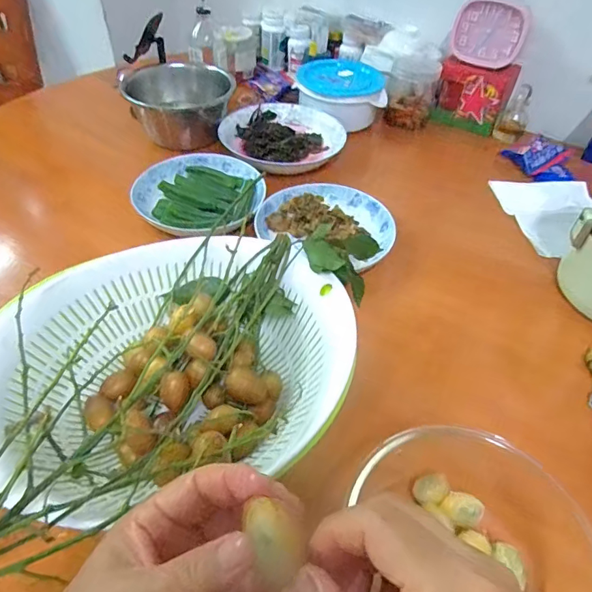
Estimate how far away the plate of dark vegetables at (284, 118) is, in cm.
74.2
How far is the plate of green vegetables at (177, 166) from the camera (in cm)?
61.4
